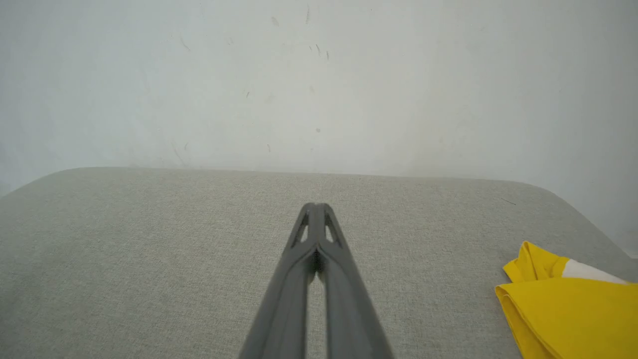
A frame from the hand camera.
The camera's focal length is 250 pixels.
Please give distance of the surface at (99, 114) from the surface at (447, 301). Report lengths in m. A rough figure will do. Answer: 0.87 meters
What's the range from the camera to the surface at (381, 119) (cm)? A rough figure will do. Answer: 53 centimeters
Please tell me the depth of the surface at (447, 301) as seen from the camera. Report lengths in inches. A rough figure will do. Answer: 9 inches
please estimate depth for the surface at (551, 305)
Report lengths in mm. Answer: 207 millimeters
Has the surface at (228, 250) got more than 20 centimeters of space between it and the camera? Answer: Yes
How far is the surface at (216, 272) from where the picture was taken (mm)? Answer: 253 millimeters
